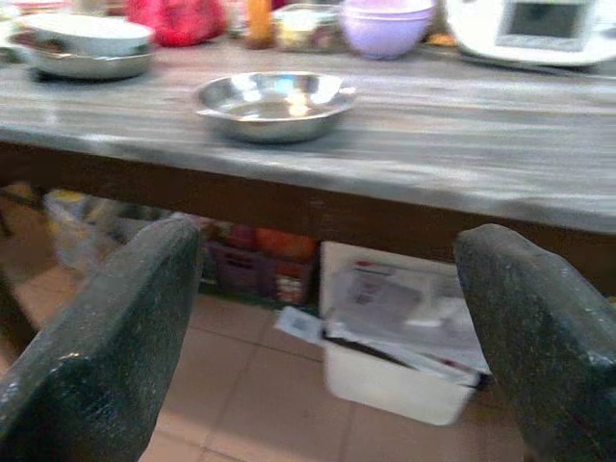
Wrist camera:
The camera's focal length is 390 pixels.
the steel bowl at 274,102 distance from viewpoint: 39.5 cm
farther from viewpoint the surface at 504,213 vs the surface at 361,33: the surface at 361,33
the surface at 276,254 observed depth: 103.9 cm
